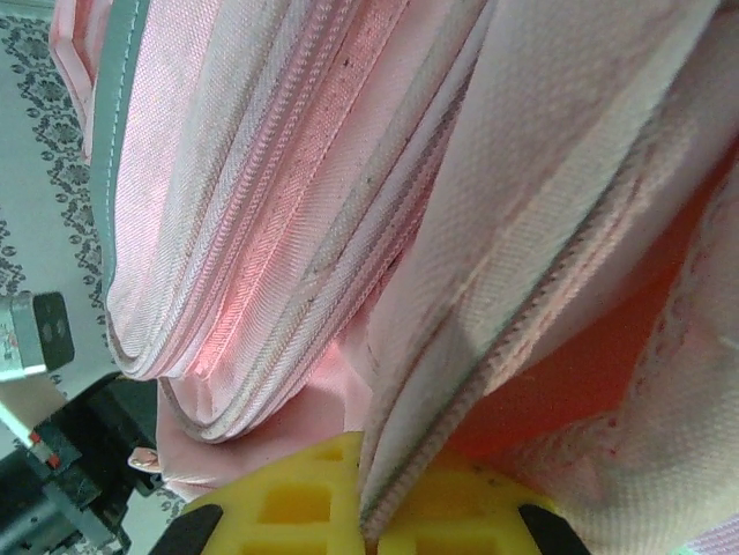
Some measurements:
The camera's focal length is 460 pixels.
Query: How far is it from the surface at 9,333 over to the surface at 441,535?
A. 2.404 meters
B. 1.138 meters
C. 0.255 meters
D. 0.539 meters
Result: C.
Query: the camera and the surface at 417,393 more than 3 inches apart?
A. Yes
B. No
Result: B.
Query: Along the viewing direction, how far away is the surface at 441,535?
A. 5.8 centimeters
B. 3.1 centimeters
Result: A.
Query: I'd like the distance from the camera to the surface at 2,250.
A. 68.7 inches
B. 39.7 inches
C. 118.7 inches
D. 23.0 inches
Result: D.
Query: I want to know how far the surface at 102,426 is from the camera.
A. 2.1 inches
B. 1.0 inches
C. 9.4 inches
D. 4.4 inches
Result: C.
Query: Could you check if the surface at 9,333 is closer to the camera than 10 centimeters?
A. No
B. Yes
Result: A.
